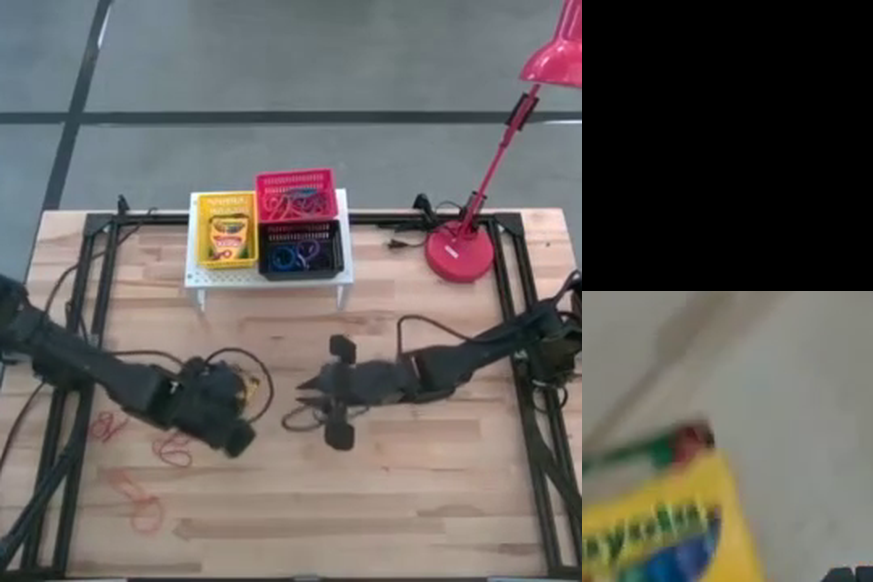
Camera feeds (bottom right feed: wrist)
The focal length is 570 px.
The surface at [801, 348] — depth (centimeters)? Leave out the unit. 19
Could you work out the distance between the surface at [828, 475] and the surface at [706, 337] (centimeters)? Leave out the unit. 6
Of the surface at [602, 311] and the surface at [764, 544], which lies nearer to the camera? surface at [764, 544]
